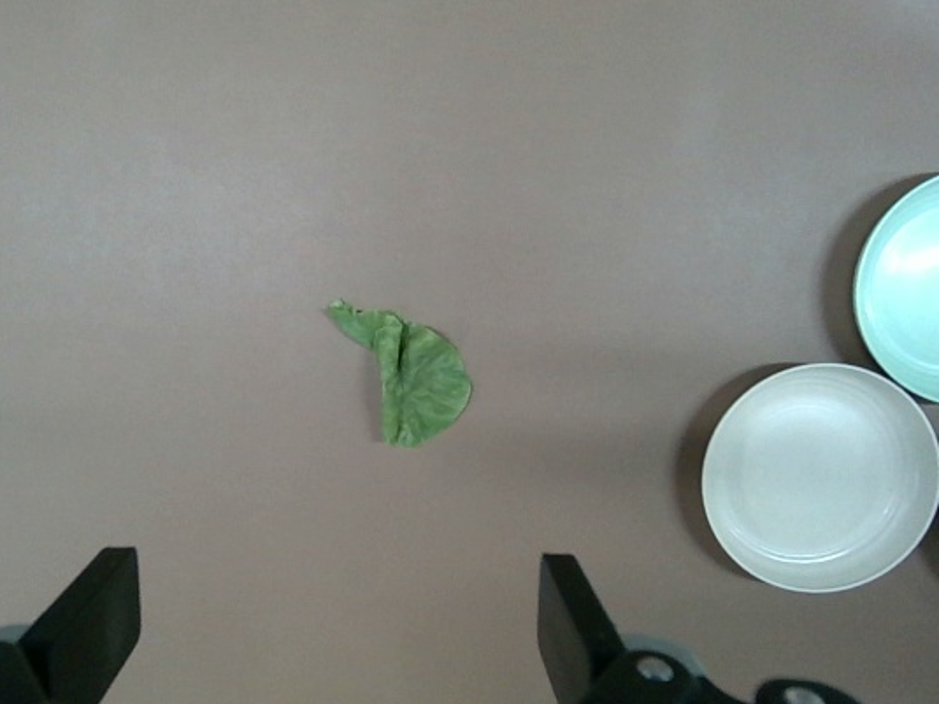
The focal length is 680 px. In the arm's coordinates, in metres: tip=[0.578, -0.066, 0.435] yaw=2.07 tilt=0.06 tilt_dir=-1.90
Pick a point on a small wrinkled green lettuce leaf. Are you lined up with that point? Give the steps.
Small wrinkled green lettuce leaf: at (425, 385)
Where the gripper would land: (392, 380)
Gap right in the picture ≈ 0.028 m
Gap up in the picture ≈ -0.005 m
Picture right, in the arm's axes = (cos(yaw), sin(yaw)) = (cos(2.07), sin(2.07)) = (-0.479, 0.878)
Picture up, in the arm's axes = (-sin(yaw), cos(yaw)) = (-0.878, -0.479)
Move = gap right × picture right + gap up × picture up = 0.028 × (-0.479, 0.878) + (-0.005) × (-0.878, -0.479) = (-0.009, 0.027) m
New position = tip + move = (0.578, -0.066) + (-0.009, 0.027) = (0.569, -0.039) m
Length of the move = √((-0.009)² + 0.027²) = 0.028 m
Lined up (within 0.02 m)? 0.028 ≥ 0.02, so no
